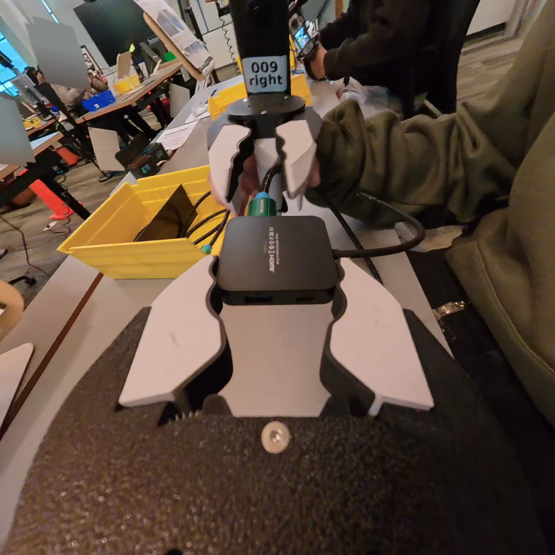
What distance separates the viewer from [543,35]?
203 millimetres

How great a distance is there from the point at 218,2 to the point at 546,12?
304.6cm

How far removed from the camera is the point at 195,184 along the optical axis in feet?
1.60

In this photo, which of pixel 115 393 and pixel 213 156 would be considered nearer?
pixel 115 393

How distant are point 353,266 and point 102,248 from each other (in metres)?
0.41

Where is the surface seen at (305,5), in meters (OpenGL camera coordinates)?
(0.263, 2.539, -2.172)

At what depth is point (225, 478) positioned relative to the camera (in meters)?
0.04

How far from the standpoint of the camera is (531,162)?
0.21 metres

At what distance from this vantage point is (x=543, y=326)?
180mm

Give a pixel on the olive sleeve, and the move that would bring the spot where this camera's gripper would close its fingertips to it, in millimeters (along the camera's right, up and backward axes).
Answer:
(420, 168), offset (184, 129, -156)

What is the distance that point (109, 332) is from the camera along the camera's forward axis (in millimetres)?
392

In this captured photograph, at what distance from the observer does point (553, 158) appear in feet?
0.62

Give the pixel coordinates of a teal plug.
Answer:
[205,248]

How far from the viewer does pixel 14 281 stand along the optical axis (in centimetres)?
189.6

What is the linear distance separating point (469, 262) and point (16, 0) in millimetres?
8590

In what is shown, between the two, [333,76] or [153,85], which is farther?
[153,85]

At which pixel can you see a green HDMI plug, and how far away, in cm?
(262, 207), 15.6 cm

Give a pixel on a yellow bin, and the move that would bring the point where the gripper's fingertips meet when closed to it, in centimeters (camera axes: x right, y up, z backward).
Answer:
[129,249], offset (-23.0, 3.3, -21.9)

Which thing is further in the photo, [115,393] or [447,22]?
[447,22]

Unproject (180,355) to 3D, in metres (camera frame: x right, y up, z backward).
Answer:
(-0.029, -0.024, -0.070)

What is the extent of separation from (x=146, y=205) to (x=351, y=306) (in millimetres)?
609

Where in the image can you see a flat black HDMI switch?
(275, 249)
